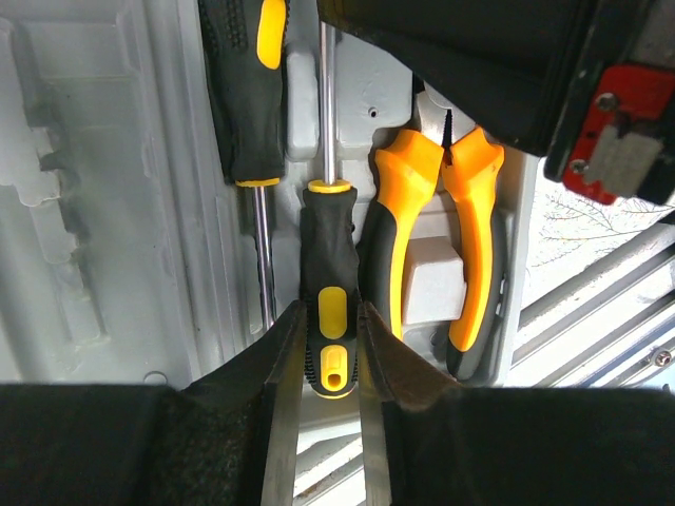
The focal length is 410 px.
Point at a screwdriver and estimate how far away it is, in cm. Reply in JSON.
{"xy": [329, 258], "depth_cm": 13.4}
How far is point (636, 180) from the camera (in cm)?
4.9
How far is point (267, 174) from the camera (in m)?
0.124
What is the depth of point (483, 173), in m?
0.143
